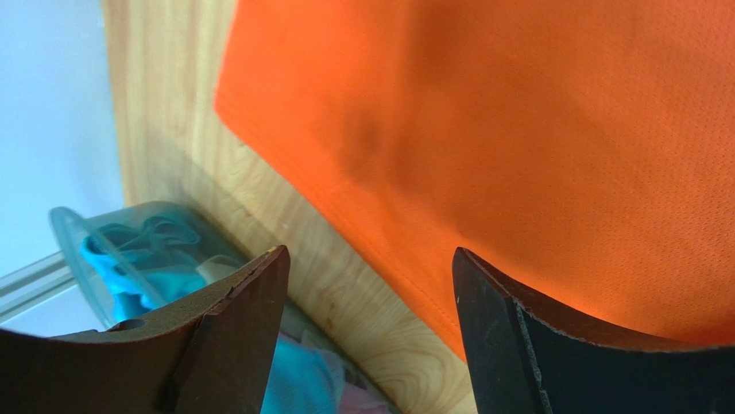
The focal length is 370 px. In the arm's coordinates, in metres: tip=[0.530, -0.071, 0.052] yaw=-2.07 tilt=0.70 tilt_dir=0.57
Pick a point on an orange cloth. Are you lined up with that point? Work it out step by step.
Orange cloth: at (506, 128)
Spot straight below the gripper: (420, 216)
Gap right in the image: about 0.032 m
Gap up in the image: about 0.050 m
Image right, in the arm's axes = (cos(yaw), sin(yaw)) = (cos(-2.07), sin(-2.07)) = (-0.479, -0.878)
Image up, in the arm's axes = (-sin(yaw), cos(yaw)) = (0.878, -0.479)
Move = gap right * image right + gap up * image up = 0.032 * (-0.479, -0.878) + 0.050 * (0.878, -0.479) = (0.029, -0.052) m
Target = tip + move = (0.530, -0.071) + (0.029, -0.052) = (0.559, -0.123) m
Length of the move = sqrt(0.029^2 + (-0.052)^2) = 0.060 m
Lined up (within 0.02 m)? 0.060 >= 0.02, so no
